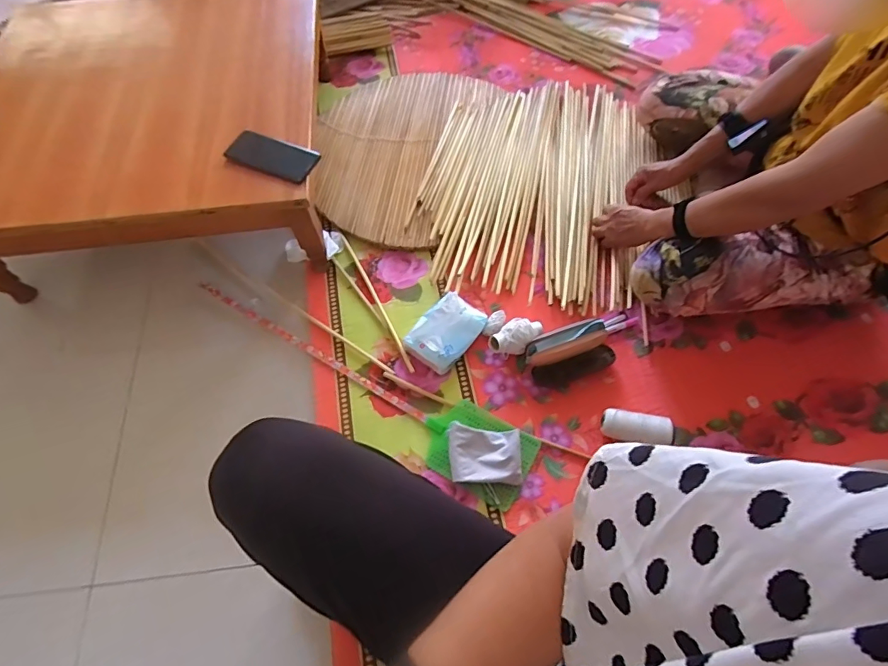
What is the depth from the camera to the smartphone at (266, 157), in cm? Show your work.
Edge pixels: (230, 144), (313, 170)
Real size across the view ≈ 15.1 cm
Apparent size = √((313 − 230)² + (170 − 144)²) = 87 px
Focal length ≈ 480 px
Depth = focal length × real size / apparent size = 480 × 15.1 / 87 = 83.3 cm
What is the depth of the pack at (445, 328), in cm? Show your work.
Edge pixels: (468, 303), (420, 361)
Real size across the view ≈ 14.0 cm
Apparent size = √((468 − 420)² + (361 − 303)²) = 75 px
Depth = focal length × real size / apparent size = 480 × 14.0 / 75 = 89.6 cm
